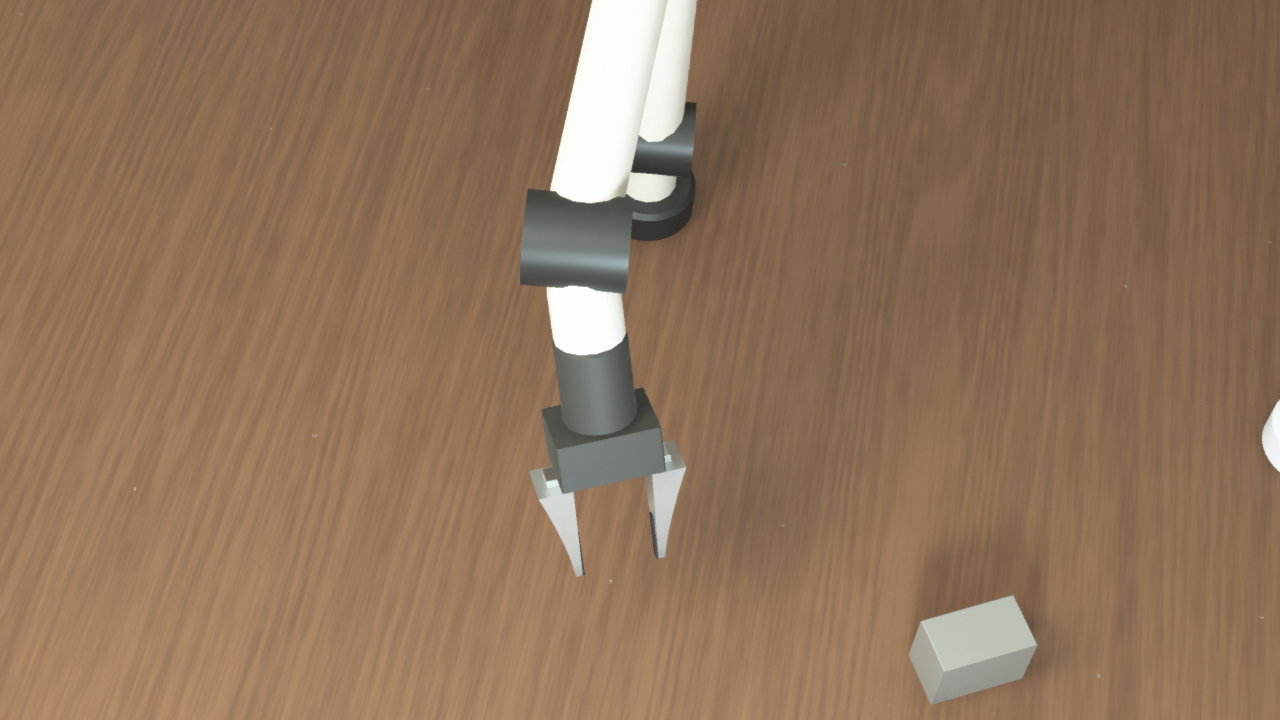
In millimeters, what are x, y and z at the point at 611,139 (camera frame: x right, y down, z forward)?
(-18, -139, 1348)

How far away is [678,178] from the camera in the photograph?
1.80m

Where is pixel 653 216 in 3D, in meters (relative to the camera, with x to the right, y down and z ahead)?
(0.011, -0.119, 1.779)

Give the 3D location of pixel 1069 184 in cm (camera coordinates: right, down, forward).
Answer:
(37.5, -15.3, 187.1)

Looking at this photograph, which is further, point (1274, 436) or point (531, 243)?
point (1274, 436)

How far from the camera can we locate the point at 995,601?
156.6cm

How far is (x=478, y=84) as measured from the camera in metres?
1.89

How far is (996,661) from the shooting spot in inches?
60.99

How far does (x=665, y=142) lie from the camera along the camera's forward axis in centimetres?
172.4

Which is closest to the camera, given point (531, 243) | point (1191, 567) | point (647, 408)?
point (531, 243)

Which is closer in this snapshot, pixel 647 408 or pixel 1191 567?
pixel 647 408

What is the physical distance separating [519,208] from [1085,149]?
0.51m

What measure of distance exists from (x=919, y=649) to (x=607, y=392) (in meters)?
0.35

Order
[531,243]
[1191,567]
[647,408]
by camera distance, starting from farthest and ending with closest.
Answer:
[1191,567]
[647,408]
[531,243]

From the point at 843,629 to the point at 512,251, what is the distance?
16.99 inches

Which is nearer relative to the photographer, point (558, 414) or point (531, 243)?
point (531, 243)

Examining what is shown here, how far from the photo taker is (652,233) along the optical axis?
5.885ft

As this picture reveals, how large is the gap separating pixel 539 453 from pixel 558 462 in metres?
0.27

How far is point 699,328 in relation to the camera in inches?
69.24

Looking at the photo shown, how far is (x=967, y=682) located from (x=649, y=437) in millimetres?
332

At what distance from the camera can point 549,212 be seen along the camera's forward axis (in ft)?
4.37

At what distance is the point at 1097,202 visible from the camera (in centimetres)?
186.1

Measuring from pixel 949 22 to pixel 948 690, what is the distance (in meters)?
0.69
